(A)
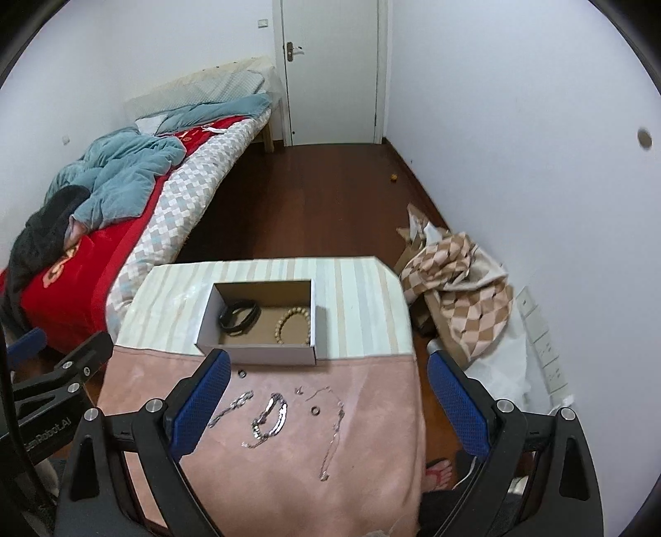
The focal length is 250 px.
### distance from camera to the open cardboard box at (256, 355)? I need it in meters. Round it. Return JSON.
{"estimate_m": 0.35}

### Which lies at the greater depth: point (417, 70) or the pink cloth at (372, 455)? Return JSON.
{"estimate": "point (417, 70)"}

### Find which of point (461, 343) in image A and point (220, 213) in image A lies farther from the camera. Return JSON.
{"estimate": "point (220, 213) in image A"}

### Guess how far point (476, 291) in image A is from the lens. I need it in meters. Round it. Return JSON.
{"estimate_m": 0.72}

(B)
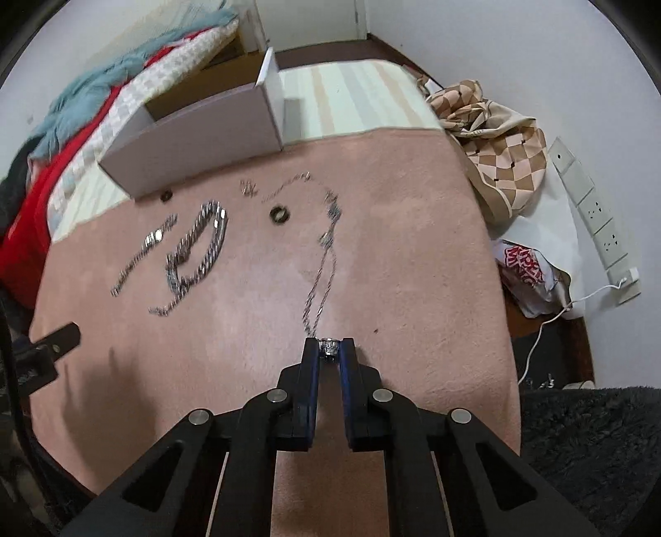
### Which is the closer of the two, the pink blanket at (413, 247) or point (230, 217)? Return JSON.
{"estimate": "pink blanket at (413, 247)"}

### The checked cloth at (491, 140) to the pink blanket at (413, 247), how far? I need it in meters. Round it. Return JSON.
{"estimate_m": 0.61}

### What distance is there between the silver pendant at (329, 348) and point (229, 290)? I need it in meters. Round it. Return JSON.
{"estimate_m": 0.07}

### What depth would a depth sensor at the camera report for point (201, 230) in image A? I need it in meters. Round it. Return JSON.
{"estimate_m": 1.33}

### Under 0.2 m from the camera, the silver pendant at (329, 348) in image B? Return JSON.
{"estimate": true}

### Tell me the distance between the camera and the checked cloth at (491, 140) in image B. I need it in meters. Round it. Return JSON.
{"estimate_m": 0.49}

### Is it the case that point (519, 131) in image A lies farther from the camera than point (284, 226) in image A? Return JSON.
{"estimate": false}

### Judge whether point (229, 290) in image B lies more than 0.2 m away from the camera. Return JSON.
{"estimate": false}

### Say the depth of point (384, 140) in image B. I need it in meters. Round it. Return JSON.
{"estimate_m": 0.19}

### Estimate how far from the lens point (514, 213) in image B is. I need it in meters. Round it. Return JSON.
{"estimate_m": 0.44}

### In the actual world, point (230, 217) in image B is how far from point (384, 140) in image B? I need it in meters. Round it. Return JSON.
{"estimate_m": 0.14}

